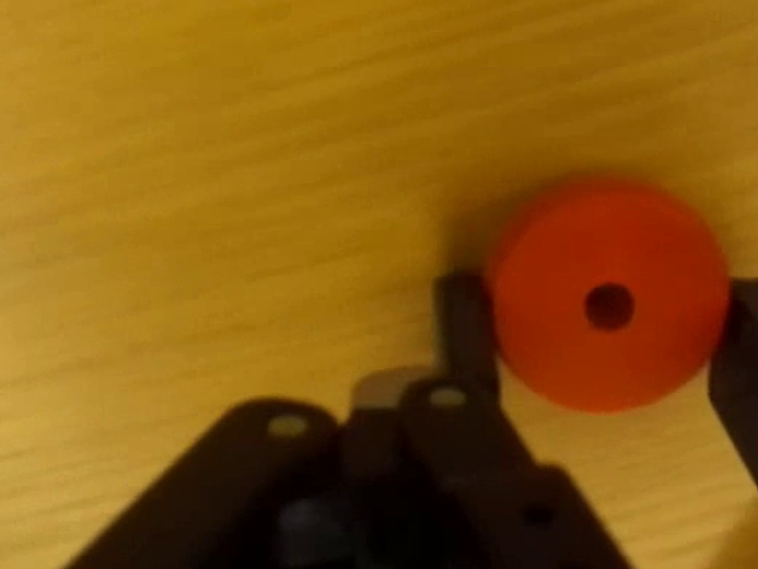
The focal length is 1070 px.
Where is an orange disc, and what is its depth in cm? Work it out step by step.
Pixel: (604, 272)
Opposite edges: (592, 180), (629, 407)
Size in the image = √((629 − 592)² + (407 − 180)²) = 230 px
Real size ≈ 3.6 cm
Depth = focal length × real size ÷ size in the image = 1070 × 3.6 ÷ 230 = 16.7 cm
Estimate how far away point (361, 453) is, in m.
0.123
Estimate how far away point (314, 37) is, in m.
0.160
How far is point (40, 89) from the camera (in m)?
0.161
